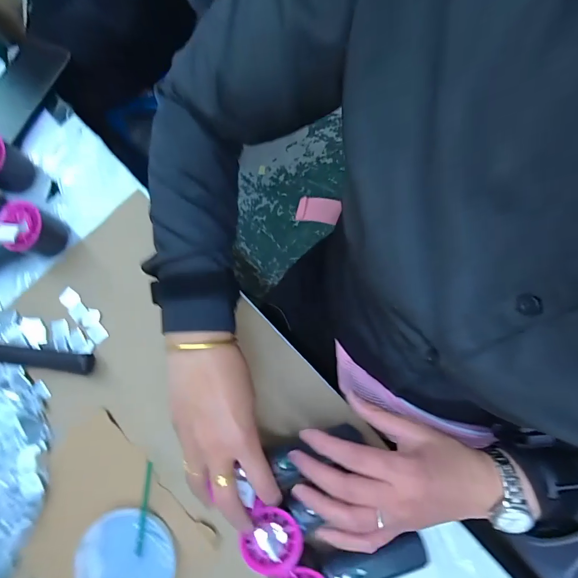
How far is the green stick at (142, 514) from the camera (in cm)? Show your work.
Endpoints: (150, 461), (137, 556)
Real size ≈ 10.5 cm
Apparent size = √((150 - 137)² + (556 - 461)²) = 96 px
Focal length ≈ 350 px
Depth = focal length × real size / apparent size = 350 × 10.5 / 96 = 38.3 cm
